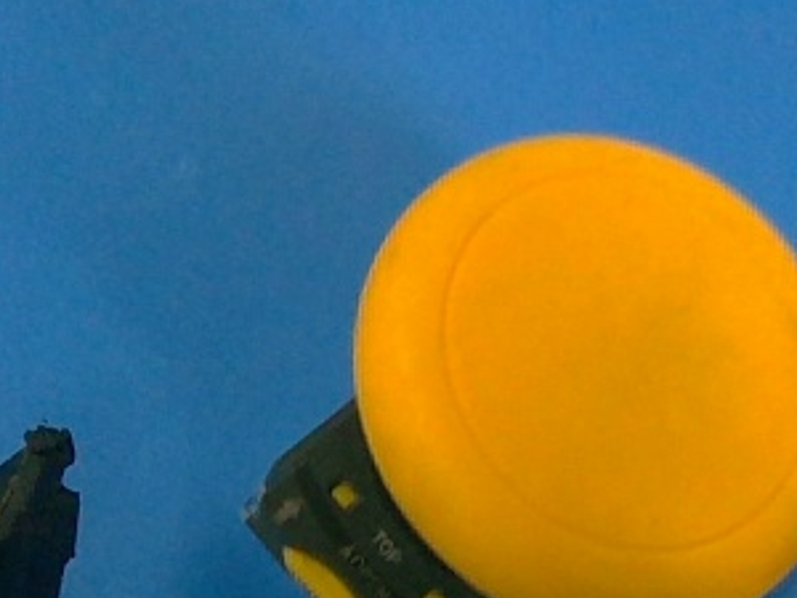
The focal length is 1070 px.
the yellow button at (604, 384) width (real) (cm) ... 3.8
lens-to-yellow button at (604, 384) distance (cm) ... 7.6
